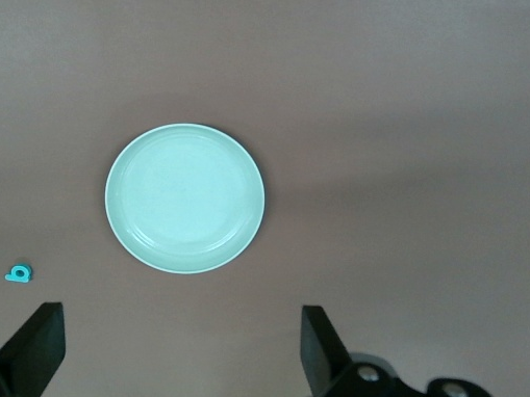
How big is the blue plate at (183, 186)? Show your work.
Actual size ≈ 19.8 cm
Opposite edges: (105, 198), (263, 198)
Size in pixels = 263 - 105 = 158 px
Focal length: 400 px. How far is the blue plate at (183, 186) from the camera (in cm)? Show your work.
Distance = focal length * actual size / size in pixels = 400 * 19.8 / 158 = 50.1 cm
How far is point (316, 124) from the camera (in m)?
0.51
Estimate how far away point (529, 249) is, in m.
0.55
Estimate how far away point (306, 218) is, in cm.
53.8
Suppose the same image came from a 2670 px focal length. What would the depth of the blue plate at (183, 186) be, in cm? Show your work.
Distance = focal length * actual size / size in pixels = 2670 * 19.8 / 158 = 334.6 cm
